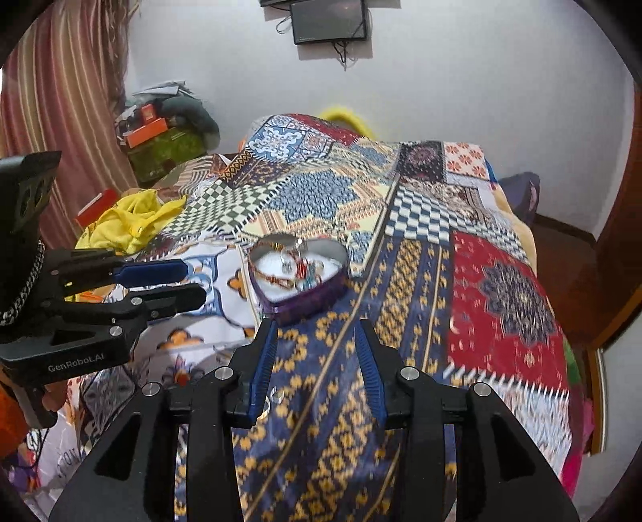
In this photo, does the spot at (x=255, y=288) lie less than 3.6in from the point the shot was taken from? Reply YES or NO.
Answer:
NO
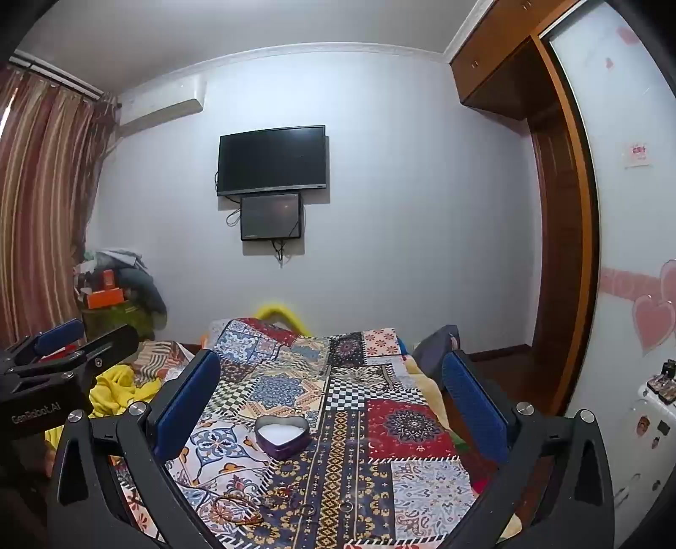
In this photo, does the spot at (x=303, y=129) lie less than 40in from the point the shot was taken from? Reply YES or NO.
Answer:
NO
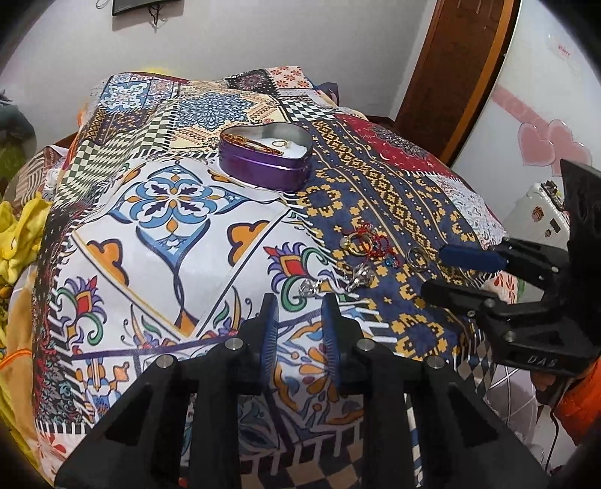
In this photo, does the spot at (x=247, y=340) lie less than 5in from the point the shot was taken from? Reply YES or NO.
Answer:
YES
